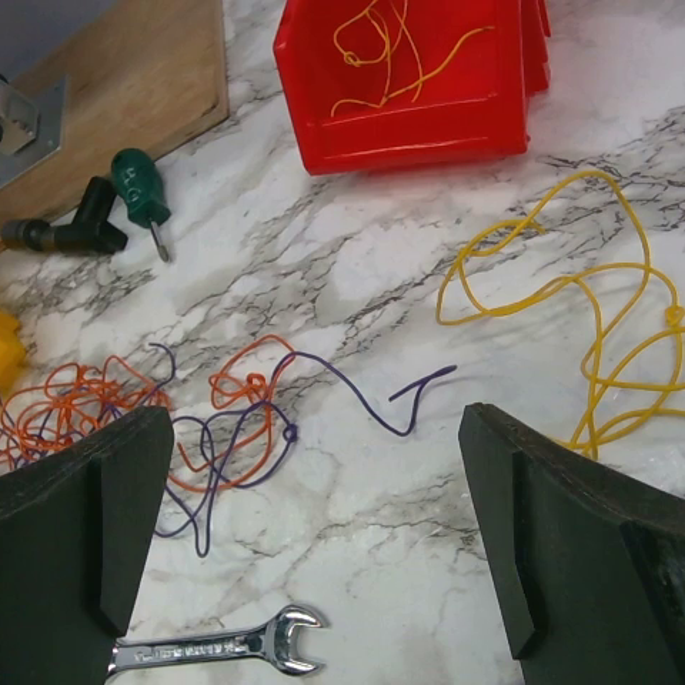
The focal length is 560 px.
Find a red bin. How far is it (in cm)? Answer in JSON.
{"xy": [468, 113], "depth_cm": 25.4}
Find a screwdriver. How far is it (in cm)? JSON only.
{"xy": [139, 184], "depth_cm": 39.0}
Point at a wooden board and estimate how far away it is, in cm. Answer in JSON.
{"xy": [144, 67], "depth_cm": 46.7}
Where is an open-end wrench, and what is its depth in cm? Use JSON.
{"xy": [271, 641], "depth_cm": 25.6}
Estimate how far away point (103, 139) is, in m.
0.46
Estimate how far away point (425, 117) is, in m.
0.27
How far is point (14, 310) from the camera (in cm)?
46.0
